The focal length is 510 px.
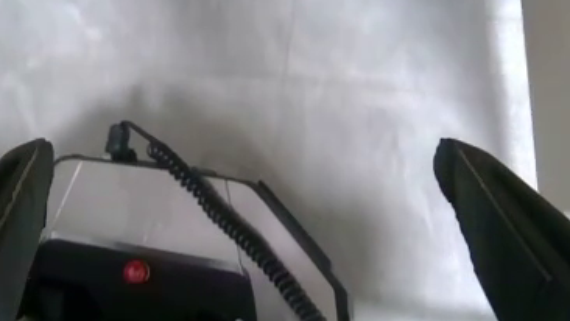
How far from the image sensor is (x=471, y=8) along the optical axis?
0.787m

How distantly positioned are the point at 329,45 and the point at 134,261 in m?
0.447

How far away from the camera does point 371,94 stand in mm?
793

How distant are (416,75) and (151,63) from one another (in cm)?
42.0

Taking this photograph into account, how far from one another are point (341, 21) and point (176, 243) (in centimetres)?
44.5

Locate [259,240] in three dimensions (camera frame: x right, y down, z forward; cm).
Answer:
(-2.8, 8.4, 53.1)

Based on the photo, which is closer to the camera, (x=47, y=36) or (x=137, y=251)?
(x=137, y=251)

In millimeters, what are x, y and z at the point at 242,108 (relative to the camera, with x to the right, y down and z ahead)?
(-71, -83, 816)

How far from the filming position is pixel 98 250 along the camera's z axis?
565 mm

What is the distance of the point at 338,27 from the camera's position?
80.4 centimetres

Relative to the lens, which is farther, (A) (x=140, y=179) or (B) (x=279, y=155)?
(B) (x=279, y=155)

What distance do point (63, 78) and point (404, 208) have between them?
61.0 centimetres

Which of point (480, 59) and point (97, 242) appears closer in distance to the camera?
point (97, 242)

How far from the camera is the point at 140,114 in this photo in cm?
83.4

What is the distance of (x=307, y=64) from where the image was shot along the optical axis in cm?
80.7

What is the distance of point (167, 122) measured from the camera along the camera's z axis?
83.0cm

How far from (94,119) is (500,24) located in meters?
0.651

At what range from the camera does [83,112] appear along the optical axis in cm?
85.0

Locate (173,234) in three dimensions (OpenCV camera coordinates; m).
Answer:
(-0.125, 0.083, 0.556)

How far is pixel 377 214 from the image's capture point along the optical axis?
0.788m

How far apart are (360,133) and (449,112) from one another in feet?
0.417
